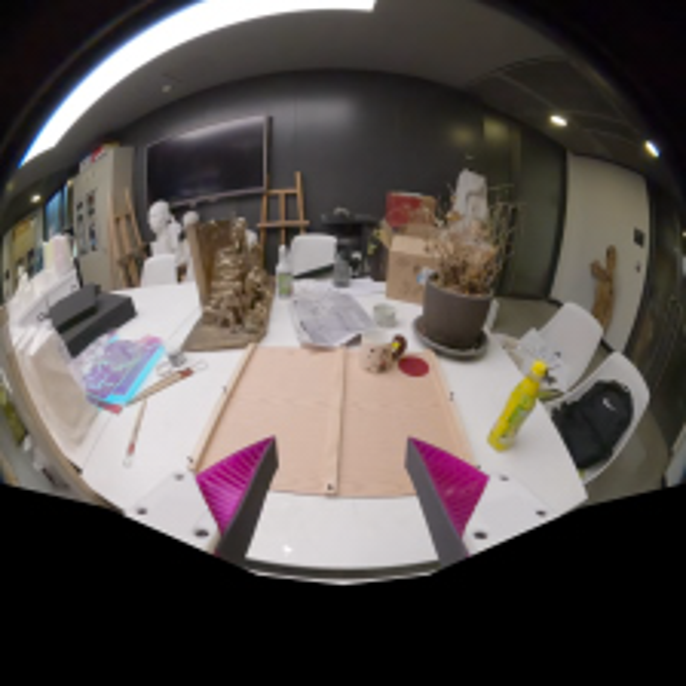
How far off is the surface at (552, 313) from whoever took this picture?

roughly 2.98 meters

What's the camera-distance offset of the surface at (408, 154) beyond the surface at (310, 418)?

roughly 1.62 meters

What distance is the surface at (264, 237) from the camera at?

roughly 2.59 meters

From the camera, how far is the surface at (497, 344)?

roughly 0.87 meters

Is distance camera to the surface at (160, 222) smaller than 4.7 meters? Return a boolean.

true

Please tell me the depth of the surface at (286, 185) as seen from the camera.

roughly 2.32 meters

